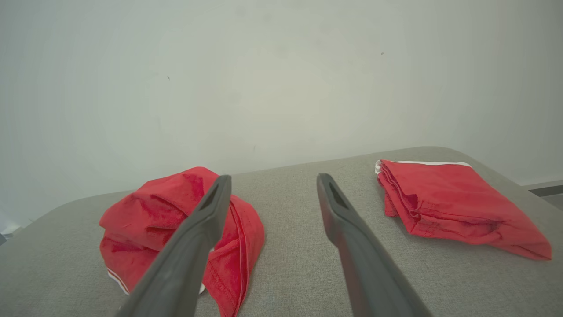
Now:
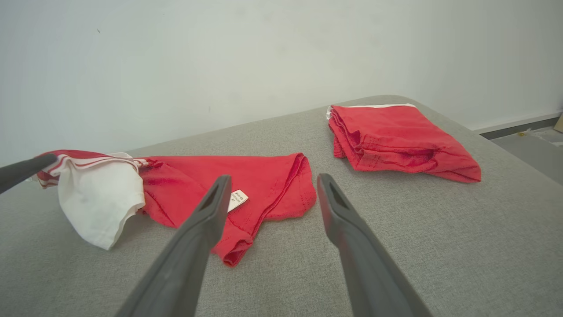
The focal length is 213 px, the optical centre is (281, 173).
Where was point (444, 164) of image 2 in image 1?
[509, 238]
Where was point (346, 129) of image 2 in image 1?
[400, 189]
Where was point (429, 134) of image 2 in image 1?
[490, 201]
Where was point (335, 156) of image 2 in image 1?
[386, 215]
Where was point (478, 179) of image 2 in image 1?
[548, 257]
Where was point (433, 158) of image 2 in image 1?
[497, 231]
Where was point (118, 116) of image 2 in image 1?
[175, 150]
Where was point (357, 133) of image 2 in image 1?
[413, 196]
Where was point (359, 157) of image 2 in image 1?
[414, 221]
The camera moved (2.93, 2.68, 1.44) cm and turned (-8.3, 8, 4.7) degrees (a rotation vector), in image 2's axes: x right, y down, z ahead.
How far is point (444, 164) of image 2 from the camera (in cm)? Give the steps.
Same point in image 1: (509, 238)
Lens distortion: too large to triangulate
Depth ≈ 23.4 cm
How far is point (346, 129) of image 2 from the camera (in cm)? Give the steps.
Same point in image 1: (400, 189)
Lens distortion: small
Corrected for the turn = (400, 189) rotated by (8.3, -8, -4.7) degrees = (363, 150)
Disparity in y = 150 − 129 = 21 px
Pixels from centre = 150 − 173 = -23 px
Depth = (focal length × move down − pixels from centre × move ahead) ÷ disparity = (213 × 2.68 − (-23) × 1.44) ÷ 21 = (570.84 − (-33.12)) ÷ 21 = 603.96 ÷ 21 = 28.8 cm
